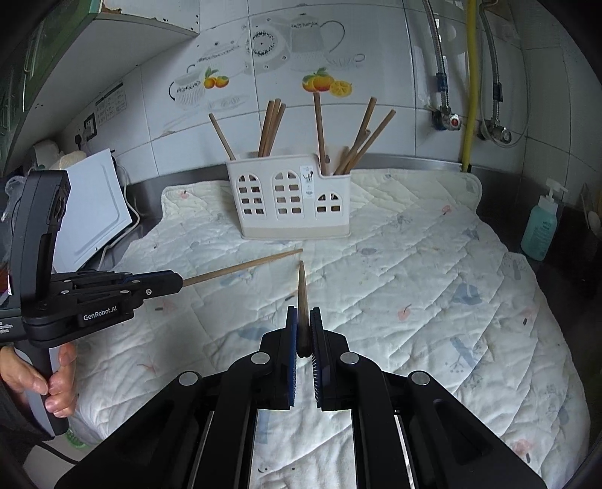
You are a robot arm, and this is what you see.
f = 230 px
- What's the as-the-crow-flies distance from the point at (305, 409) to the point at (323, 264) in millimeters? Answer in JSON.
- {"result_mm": 202}
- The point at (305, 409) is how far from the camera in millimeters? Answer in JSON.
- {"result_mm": 162}
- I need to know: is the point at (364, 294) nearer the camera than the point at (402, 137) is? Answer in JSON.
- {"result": true}
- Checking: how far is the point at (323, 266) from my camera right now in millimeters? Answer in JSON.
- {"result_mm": 322}
